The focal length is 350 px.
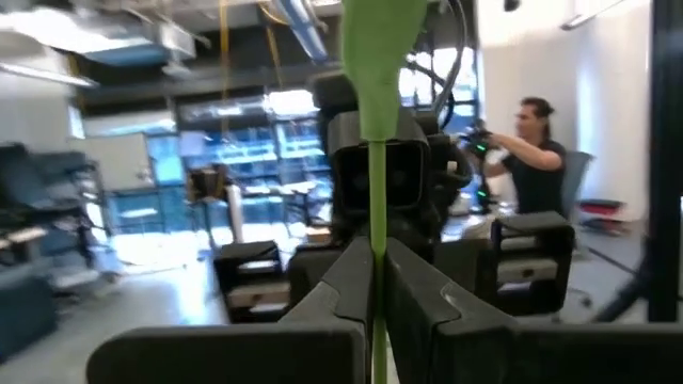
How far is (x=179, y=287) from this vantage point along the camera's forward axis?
3442 millimetres

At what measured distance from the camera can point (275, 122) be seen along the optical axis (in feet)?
14.667

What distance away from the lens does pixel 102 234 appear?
426.7 cm

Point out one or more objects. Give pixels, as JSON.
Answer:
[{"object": "person", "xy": [534, 149]}]

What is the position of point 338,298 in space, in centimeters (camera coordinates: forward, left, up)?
(6.7, 0.1, -2.0)

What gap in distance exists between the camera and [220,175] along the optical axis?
384.3 cm

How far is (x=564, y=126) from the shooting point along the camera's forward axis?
4197mm

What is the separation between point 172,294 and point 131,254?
1.348 metres

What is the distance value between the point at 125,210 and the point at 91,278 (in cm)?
119.0

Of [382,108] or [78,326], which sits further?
[78,326]

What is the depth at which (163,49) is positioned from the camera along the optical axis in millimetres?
3903

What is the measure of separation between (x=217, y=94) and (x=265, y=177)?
1256 millimetres

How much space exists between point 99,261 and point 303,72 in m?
3.324

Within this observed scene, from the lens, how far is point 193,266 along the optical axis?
157.95 inches

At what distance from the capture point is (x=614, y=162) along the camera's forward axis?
3977 millimetres

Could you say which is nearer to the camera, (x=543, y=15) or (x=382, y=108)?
(x=382, y=108)

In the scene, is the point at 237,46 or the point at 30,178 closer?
the point at 30,178

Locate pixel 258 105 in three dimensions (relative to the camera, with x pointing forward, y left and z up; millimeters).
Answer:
(4474, 1117, 1169)
